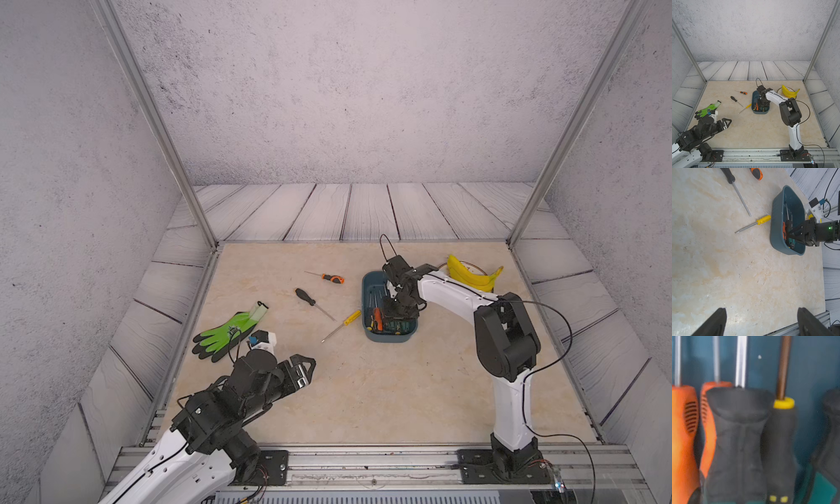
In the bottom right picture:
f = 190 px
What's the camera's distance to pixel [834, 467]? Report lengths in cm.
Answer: The camera is 10 cm from pixel [834, 467].
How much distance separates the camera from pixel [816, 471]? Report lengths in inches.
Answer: 4 in from the camera.
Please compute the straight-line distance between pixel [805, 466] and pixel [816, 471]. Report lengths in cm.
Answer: 2 cm or so.
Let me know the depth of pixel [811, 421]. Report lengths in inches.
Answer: 4 in from the camera.
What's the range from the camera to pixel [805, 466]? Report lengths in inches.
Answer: Depth: 5 in.
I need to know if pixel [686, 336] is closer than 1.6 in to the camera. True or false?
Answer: false
